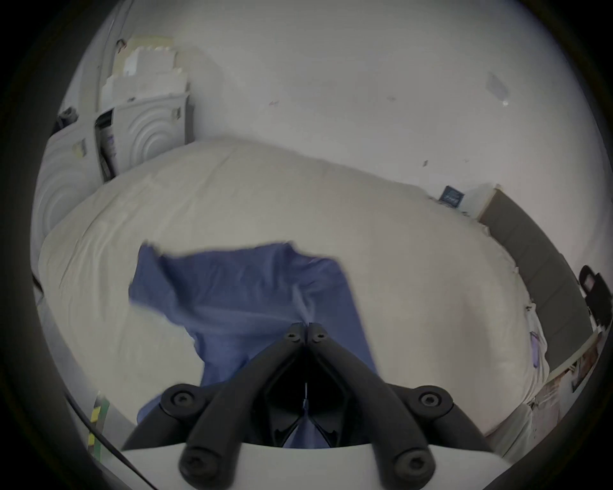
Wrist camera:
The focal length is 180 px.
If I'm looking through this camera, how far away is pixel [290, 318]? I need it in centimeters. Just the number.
25.4
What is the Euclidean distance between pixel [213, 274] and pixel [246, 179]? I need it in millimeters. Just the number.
376
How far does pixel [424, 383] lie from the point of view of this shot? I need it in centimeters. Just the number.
20.4
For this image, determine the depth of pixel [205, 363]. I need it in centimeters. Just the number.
18.4
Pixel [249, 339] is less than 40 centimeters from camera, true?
Yes
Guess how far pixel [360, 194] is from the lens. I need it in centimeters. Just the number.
64.0
